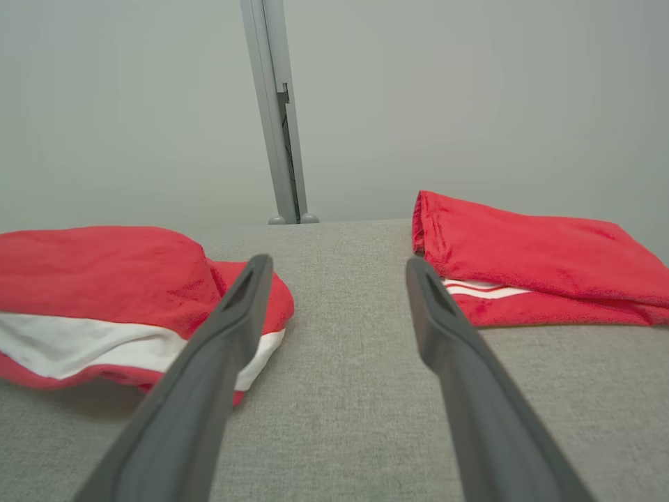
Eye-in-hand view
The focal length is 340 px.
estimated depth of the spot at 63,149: 27.3 inches
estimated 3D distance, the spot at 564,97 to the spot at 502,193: 7.6 inches
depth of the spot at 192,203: 28.9 inches
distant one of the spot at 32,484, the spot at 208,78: the spot at 208,78
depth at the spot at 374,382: 8.4 inches
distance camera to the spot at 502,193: 26.7 inches
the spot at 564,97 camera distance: 22.7 inches
